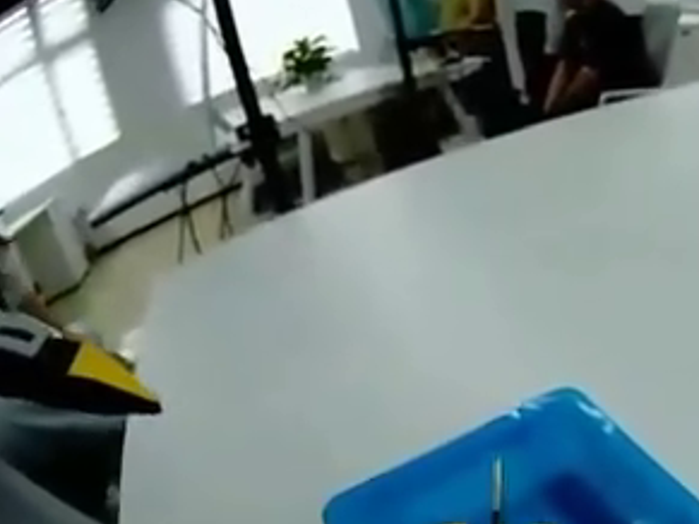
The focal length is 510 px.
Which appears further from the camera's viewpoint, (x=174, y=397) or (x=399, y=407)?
(x=174, y=397)

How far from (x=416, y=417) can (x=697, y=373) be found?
17.1 centimetres

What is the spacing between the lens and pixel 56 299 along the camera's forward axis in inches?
135.65

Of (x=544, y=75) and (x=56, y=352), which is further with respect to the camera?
(x=544, y=75)

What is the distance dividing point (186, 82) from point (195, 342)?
3686 mm

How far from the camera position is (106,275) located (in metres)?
3.431

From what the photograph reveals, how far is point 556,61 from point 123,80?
3.182 metres

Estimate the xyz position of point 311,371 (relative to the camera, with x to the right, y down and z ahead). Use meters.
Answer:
(-0.031, 0.081, 0.377)

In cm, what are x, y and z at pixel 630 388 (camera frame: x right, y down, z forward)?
(15.6, 7.3, 25.0)

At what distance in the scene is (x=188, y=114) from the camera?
3.744 m

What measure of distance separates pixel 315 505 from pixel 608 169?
496mm

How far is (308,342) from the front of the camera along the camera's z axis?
1.357 feet

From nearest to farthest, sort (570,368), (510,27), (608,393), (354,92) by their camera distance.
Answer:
(608,393) < (570,368) < (354,92) < (510,27)

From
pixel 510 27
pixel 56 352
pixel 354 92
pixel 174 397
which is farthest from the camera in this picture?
pixel 510 27

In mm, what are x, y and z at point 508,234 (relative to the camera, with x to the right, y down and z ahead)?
(150, -27, 467)

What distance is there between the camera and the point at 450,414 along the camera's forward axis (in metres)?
0.289

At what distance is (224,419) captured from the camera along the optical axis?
35.8 centimetres

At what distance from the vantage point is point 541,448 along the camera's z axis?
20.6 centimetres

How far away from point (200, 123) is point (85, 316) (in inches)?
67.09

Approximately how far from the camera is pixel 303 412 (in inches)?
13.27

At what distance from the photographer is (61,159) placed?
363.0cm

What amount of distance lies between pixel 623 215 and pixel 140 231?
4.106 m

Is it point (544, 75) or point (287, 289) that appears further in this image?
point (544, 75)
